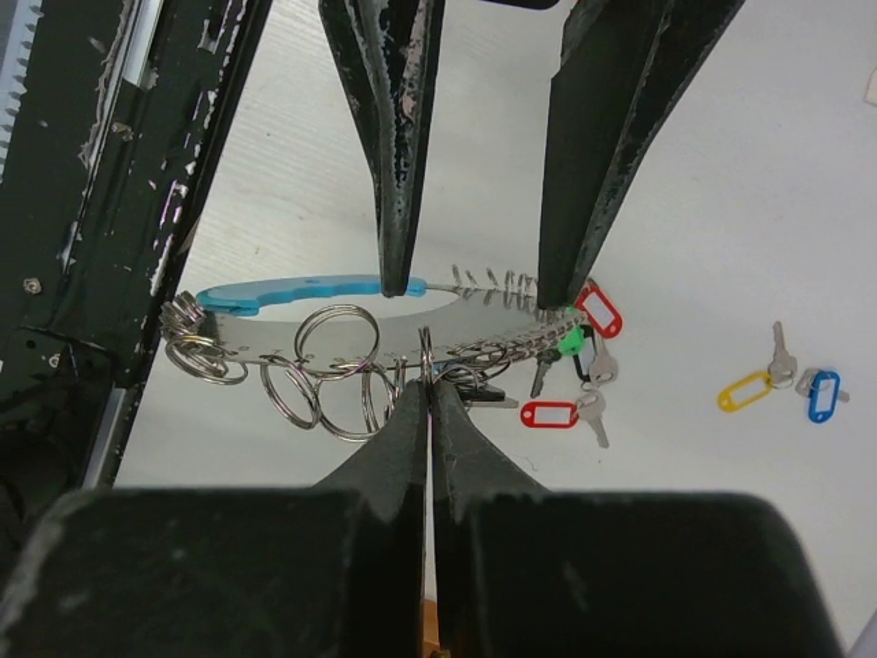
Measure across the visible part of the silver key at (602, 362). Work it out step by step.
Physical span ≈ 3.5 cm
Edges: (602, 340), (602, 383)
Span in pixels = 383 - 340 = 43 px
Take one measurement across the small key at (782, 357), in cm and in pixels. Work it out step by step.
Physical span ≈ 5.5 cm
Edges: (782, 324), (782, 387)
Span in pixels = 387 - 324 = 63 px
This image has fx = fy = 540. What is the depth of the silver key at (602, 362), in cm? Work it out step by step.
Depth = focal length · physical span / span in pixels = 540 · 3.5 / 43 = 44.0 cm
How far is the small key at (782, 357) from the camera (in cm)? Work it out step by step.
Depth = focal length · physical span / span in pixels = 540 · 5.5 / 63 = 47.1 cm
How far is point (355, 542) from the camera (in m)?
0.03
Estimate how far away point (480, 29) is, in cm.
36.4
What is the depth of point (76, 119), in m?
0.35
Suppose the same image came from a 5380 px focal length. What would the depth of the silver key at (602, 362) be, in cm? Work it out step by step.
Depth = focal length · physical span / span in pixels = 5380 · 3.5 / 43 = 437.9 cm
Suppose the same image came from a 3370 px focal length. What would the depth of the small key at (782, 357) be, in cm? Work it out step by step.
Depth = focal length · physical span / span in pixels = 3370 · 5.5 / 63 = 294.2 cm
